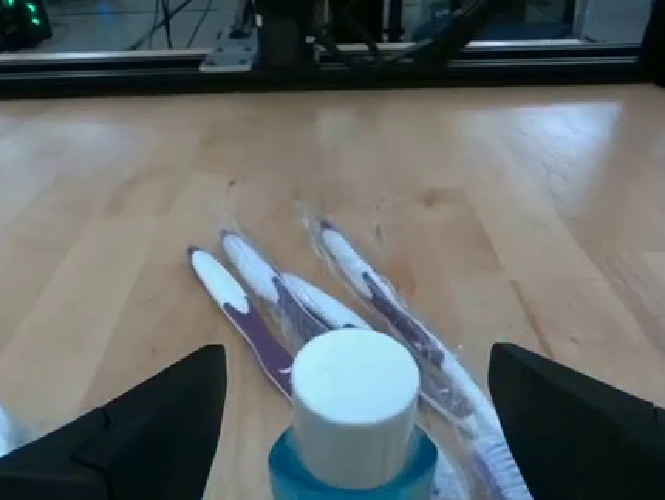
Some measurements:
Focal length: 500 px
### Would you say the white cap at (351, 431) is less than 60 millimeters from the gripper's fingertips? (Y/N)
Y.

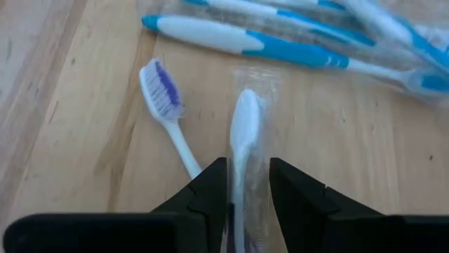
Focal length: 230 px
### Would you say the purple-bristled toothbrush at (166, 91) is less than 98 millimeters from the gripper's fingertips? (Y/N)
Y.

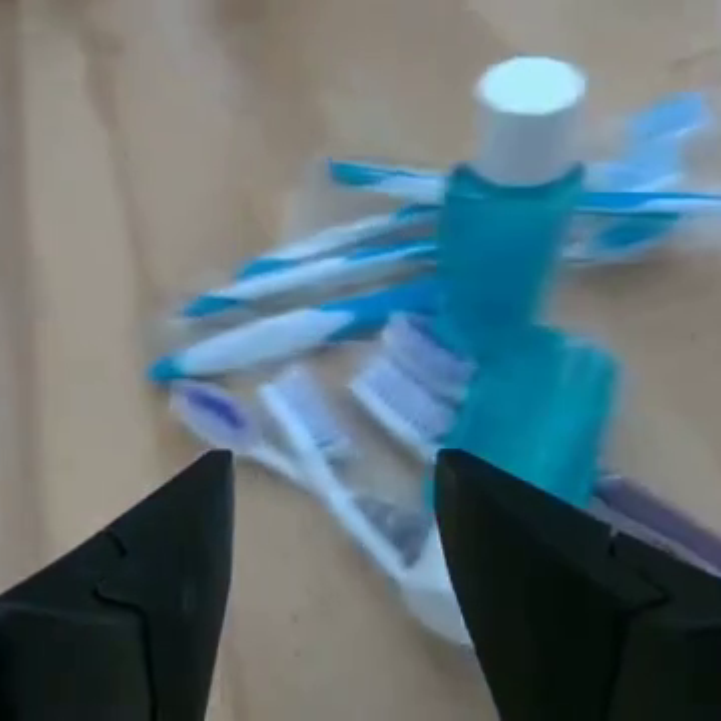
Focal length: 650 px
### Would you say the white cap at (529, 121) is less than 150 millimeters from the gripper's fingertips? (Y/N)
Y.

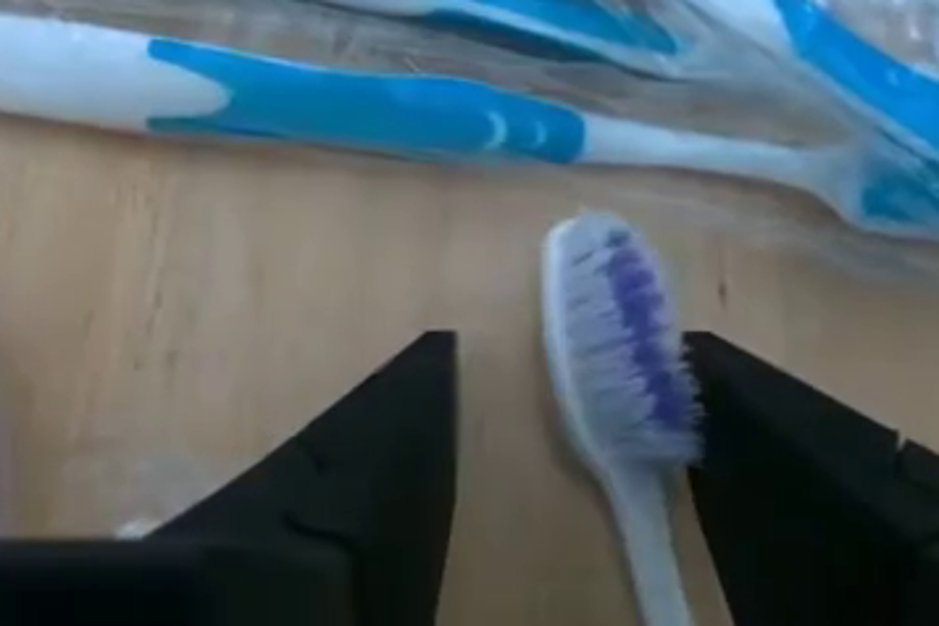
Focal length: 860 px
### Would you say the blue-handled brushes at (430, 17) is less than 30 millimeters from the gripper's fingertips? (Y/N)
N.

